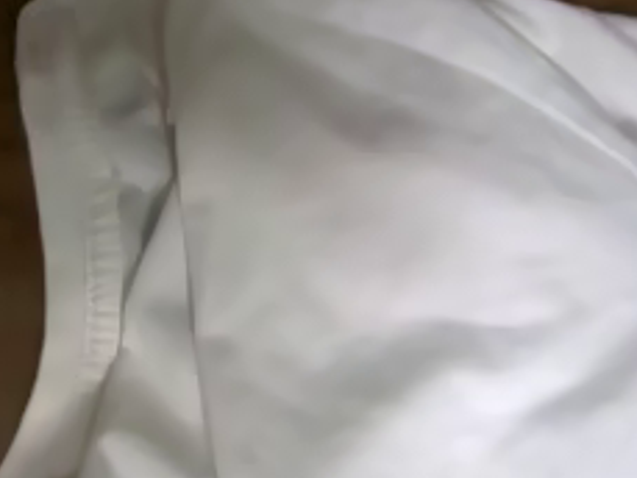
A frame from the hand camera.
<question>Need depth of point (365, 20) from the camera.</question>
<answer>0.263 m</answer>
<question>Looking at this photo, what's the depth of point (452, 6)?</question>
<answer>0.265 m</answer>
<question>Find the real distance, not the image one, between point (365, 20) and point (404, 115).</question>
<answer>0.029 m</answer>
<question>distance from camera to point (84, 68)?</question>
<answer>0.258 m</answer>
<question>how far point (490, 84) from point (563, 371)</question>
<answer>0.081 m</answer>
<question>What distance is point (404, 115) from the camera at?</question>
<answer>0.261 m</answer>
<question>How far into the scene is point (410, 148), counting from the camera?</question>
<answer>0.259 m</answer>
